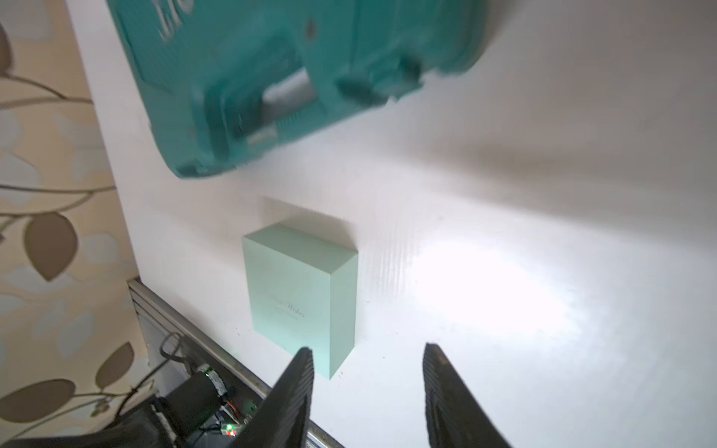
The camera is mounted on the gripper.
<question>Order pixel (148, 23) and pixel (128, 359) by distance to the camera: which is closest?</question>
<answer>pixel (148, 23)</answer>
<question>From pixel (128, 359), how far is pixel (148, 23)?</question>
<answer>approximately 28.9 inches</answer>
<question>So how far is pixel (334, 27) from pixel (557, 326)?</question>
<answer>approximately 6.7 inches</answer>
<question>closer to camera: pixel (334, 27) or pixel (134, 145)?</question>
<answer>pixel (334, 27)</answer>
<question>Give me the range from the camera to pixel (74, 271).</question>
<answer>approximately 18.8 inches</answer>
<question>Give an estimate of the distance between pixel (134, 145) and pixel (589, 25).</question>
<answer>approximately 18.1 inches</answer>
